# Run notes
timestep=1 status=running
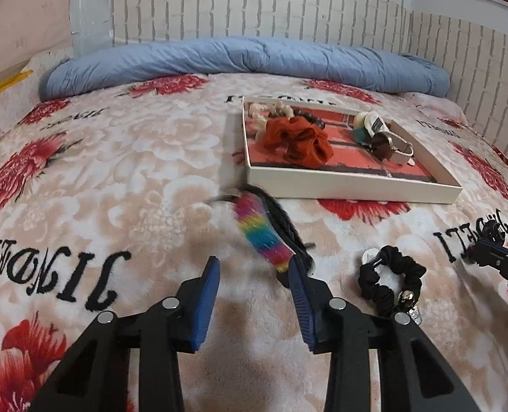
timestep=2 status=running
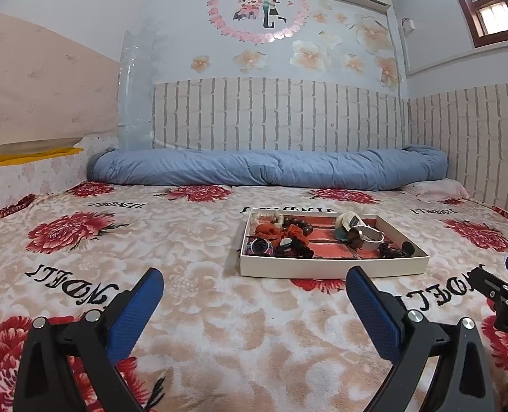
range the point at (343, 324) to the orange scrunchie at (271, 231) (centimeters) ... 22.6
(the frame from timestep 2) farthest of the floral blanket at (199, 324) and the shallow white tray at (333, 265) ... shallow white tray
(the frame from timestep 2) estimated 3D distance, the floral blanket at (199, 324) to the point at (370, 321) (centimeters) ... 19.3
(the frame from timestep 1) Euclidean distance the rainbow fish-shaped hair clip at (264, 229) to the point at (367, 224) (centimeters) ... 13.3
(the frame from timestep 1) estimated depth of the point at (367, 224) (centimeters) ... 20.1
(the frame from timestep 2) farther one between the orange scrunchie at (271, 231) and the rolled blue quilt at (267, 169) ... rolled blue quilt
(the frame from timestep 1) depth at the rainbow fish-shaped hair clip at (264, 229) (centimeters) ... 12.3
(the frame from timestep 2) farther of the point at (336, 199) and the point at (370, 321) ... point at (336, 199)
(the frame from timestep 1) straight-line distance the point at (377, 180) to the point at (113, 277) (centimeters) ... 25.9
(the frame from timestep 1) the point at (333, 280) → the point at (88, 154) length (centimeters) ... 35.8
